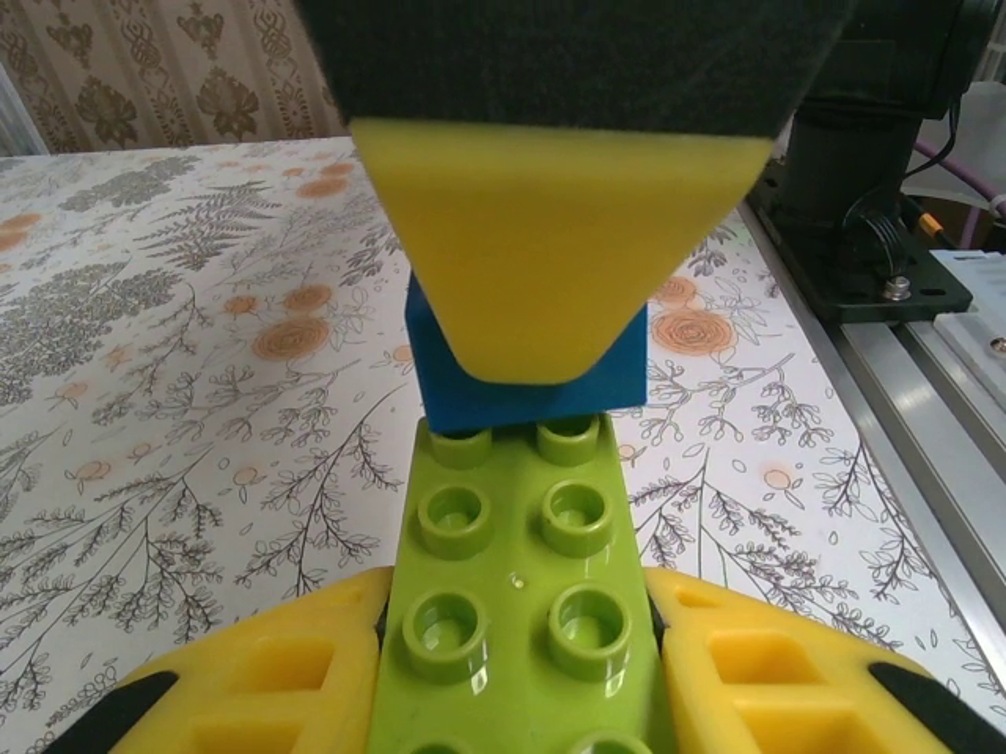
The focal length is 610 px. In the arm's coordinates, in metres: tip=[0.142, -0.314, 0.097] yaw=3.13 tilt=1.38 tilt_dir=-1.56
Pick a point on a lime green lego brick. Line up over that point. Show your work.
Lime green lego brick: at (517, 597)
Going straight down, the gripper lands at: (520, 601)
Gap right in the picture ≈ 0.001 m
Gap up in the picture ≈ -0.012 m
Picture right, in the arm's axes = (cos(yaw), sin(yaw)) = (cos(3.13), sin(3.13)) = (-1.000, 0.012)
Picture up, in the arm's axes = (-sin(yaw), cos(yaw)) = (-0.012, -1.000)
Move = gap right * picture right + gap up * picture up = 0.001 * (-1.000, 0.012) + (-0.012) * (-0.012, -1.000) = (-0.001, 0.012) m
New position = tip + move = (0.142, -0.314) + (-0.001, 0.012) = (0.141, -0.302) m
Distance to move = sqrt((-0.001)^2 + 0.012^2) = 0.012 m
Lined up already (within 0.02 m)? 0.012 < 0.02, so yes
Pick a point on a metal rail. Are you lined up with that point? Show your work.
Metal rail: at (928, 395)
Going straight down, the gripper lands at: (520, 601)
Gap right in the picture ≈ 0.162 m
Gap up in the picture ≈ 0.142 m
Picture right, in the arm's axes = (cos(yaw), sin(yaw)) = (cos(3.13), sin(3.13)) = (-1.000, 0.012)
Picture up, in the arm's axes = (-sin(yaw), cos(yaw)) = (-0.012, -1.000)
Move = gap right * picture right + gap up * picture up = 0.162 * (-1.000, 0.012) + 0.142 * (-0.012, -1.000) = (-0.164, -0.140) m
New position = tip + move = (0.142, -0.314) + (-0.164, -0.140) = (-0.022, -0.454) m
Distance to move = sqrt((-0.164)^2 + (-0.140)^2) = 0.216 m
Lined up (within 0.02 m)? 0.216 >= 0.02, so no
